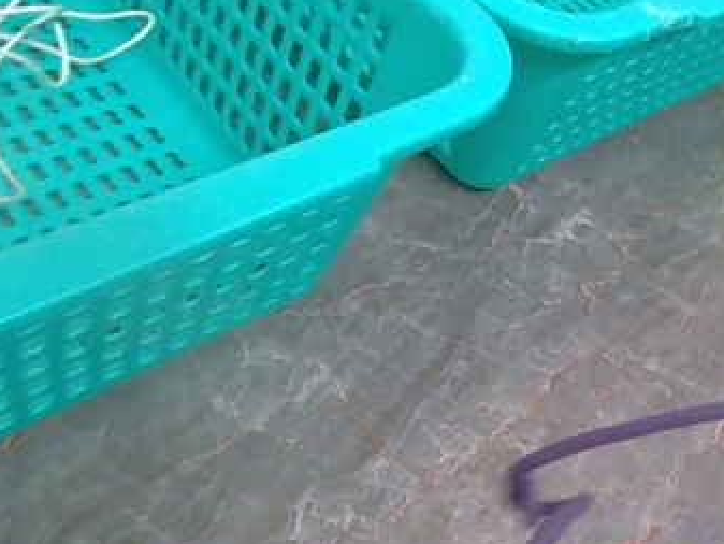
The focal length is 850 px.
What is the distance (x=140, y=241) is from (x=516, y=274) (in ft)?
0.600

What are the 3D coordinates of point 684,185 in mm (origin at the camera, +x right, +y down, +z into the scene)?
(142, -38, 366)

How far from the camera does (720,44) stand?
0.336 meters

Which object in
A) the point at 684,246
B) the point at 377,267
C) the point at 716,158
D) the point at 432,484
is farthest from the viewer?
the point at 716,158

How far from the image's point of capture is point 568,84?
0.899 feet

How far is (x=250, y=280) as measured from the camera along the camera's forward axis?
24.3 cm

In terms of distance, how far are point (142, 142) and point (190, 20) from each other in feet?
0.158

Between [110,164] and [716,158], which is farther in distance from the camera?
[716,158]

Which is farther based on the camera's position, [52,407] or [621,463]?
[621,463]

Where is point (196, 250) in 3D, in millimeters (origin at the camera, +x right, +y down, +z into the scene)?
(-32, -4, 169)

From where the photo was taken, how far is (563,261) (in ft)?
1.066

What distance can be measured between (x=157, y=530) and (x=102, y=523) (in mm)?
15

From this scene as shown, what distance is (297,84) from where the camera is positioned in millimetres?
283

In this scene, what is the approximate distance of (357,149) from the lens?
190 mm

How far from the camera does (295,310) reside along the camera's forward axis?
0.290 meters

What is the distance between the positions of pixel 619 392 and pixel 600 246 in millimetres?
69

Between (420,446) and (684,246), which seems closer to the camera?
(420,446)

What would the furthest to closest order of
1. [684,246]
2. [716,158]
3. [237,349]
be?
[716,158]
[684,246]
[237,349]

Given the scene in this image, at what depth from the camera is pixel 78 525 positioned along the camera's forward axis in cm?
23.2

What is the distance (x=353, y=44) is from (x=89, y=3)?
0.155 m

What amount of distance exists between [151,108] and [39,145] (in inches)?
1.73

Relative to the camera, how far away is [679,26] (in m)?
0.252

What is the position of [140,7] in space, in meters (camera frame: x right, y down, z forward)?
(-0.086, -0.103, 0.349)
